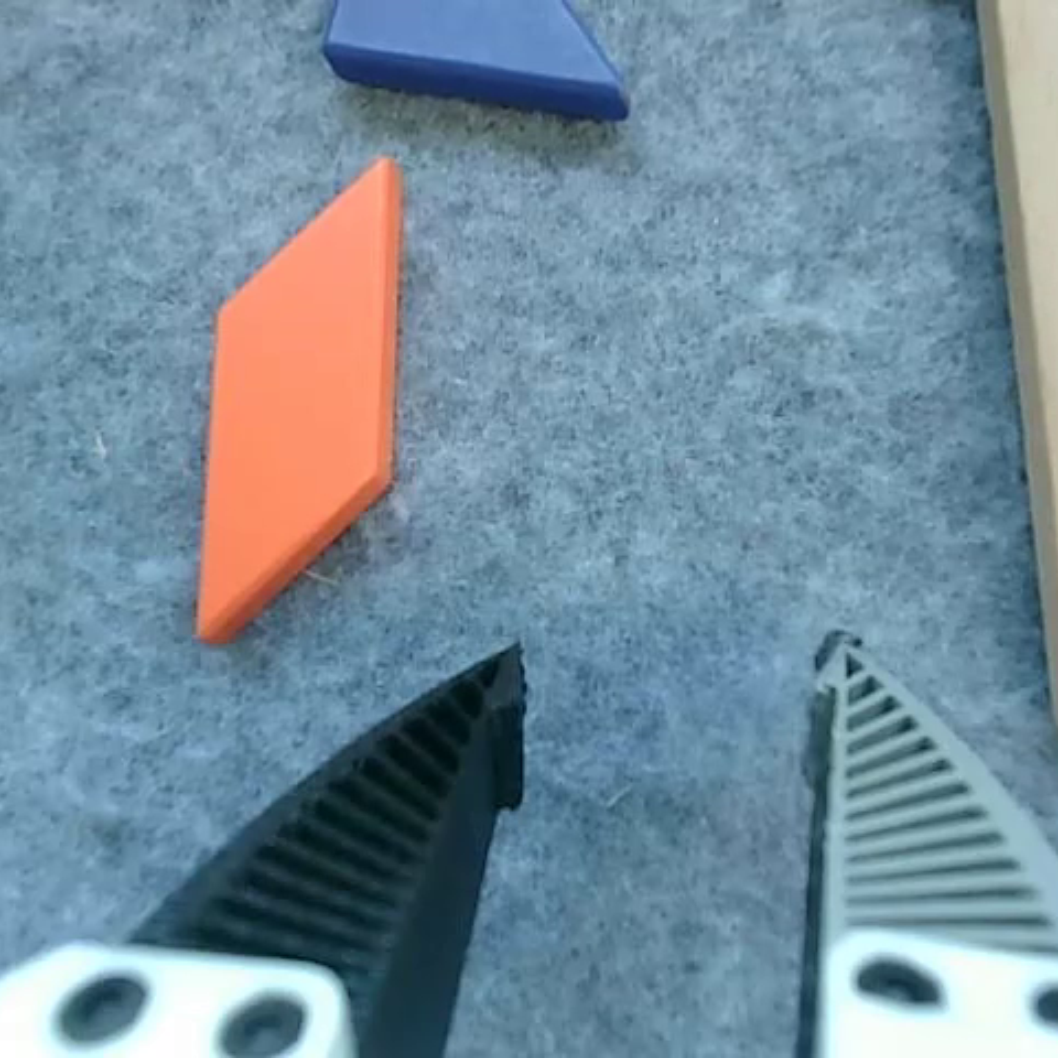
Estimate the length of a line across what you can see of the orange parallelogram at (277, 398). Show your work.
Real size ~ 2.6 cm
Edges: (213, 395), (393, 406)
Apparent size = sqrt((393 - 213)**2 + (406 - 395)**2) = 180 px
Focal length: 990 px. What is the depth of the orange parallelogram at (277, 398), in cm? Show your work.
Depth = focal length * real size / apparent size = 990 * 2.6 / 180 = 14.3 cm
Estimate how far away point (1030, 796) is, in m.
0.13
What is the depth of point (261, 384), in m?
0.14
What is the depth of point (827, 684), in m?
0.11
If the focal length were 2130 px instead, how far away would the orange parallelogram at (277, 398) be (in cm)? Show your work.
Depth = focal length * real size / apparent size = 2130 * 2.6 / 180 = 30.8 cm
